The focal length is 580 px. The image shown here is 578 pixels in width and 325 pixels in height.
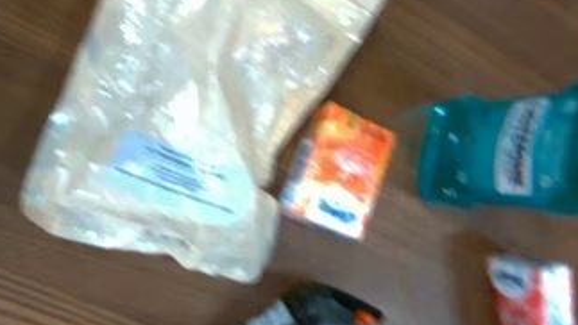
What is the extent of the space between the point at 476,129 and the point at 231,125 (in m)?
0.161

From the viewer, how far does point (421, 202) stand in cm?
42.8

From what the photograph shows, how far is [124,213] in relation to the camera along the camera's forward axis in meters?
0.312

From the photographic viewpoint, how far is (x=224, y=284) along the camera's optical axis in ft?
1.183

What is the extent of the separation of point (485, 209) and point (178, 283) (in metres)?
0.241

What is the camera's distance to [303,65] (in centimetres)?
35.9

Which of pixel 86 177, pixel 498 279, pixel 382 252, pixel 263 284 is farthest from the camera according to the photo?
pixel 498 279

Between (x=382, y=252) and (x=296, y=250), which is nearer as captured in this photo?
(x=296, y=250)

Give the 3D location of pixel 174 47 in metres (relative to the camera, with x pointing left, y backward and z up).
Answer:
(0.065, -0.321, 0.065)

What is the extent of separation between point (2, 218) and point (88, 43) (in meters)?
0.108

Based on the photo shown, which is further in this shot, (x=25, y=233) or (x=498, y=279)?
(x=498, y=279)

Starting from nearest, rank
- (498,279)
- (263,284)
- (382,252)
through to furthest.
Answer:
(263,284), (382,252), (498,279)

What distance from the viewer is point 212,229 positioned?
32.8 cm

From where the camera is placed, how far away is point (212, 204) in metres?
0.324

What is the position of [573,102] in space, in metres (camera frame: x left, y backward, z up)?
(-0.152, -0.331, 0.032)

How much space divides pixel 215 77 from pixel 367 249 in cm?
16.6

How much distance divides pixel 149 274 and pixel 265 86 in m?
0.132

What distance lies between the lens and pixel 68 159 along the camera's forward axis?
29.8 cm

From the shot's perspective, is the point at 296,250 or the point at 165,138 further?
the point at 296,250

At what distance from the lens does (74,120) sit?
0.303m

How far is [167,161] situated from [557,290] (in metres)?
0.278

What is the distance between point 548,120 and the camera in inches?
13.29

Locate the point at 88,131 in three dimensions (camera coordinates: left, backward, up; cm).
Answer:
(10.9, -30.4, 1.7)
